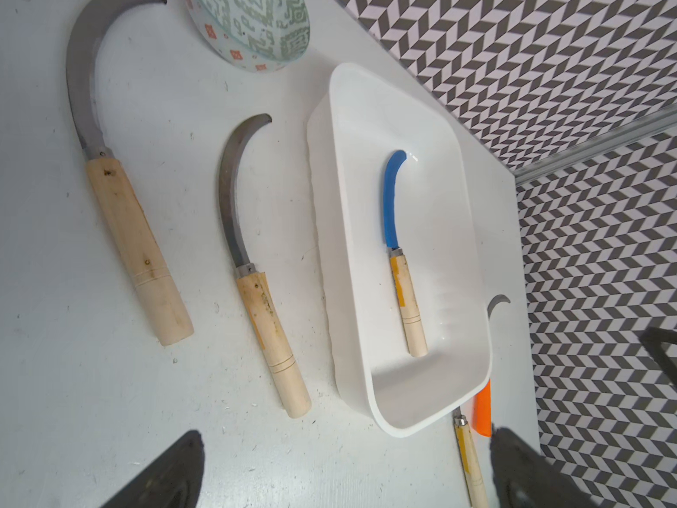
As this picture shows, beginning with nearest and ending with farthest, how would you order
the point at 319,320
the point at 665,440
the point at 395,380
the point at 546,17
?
the point at 319,320 < the point at 395,380 < the point at 546,17 < the point at 665,440

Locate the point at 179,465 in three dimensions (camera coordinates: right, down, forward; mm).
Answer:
(-43, 53, 74)

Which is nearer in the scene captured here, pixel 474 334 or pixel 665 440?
pixel 474 334

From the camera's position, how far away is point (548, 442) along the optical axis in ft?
2.240

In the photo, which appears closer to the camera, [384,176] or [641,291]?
[384,176]

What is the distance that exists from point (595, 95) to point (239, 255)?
2.511 ft

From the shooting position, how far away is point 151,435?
0.202 metres

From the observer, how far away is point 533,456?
2.95 inches

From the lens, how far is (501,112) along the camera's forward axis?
659 millimetres

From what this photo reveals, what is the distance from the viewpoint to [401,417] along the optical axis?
0.941ft

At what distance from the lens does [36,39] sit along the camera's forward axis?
0.210 metres

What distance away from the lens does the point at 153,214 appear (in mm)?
233

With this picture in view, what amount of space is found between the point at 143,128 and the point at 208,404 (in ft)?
0.722

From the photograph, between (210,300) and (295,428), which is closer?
(210,300)

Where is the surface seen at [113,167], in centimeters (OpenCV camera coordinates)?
(-15.9, -5.6, 20.4)

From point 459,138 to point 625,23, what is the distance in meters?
0.271

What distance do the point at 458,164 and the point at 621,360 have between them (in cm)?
58.0

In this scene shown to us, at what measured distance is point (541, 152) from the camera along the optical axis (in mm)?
776

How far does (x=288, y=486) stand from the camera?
0.259 meters

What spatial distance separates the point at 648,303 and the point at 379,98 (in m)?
0.713

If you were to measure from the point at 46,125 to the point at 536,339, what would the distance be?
93.7 centimetres

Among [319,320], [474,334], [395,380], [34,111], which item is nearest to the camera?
[34,111]

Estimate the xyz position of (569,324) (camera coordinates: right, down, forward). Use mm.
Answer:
(557, 160, 707)
